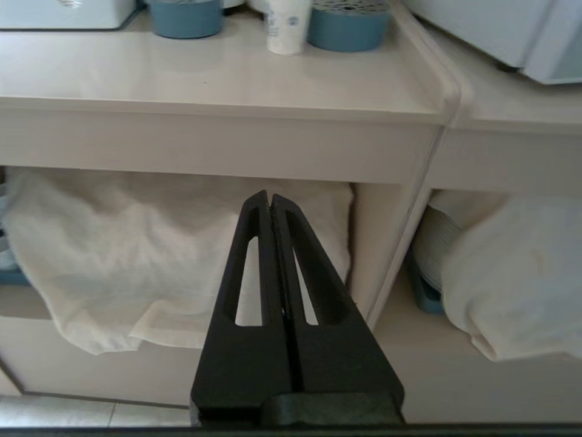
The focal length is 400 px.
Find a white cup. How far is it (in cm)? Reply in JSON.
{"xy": [287, 23], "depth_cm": 54.0}
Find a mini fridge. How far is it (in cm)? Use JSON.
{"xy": [483, 23], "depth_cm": 53.4}
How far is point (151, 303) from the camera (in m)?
0.815
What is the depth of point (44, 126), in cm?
49.1
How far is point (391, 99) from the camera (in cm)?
45.7
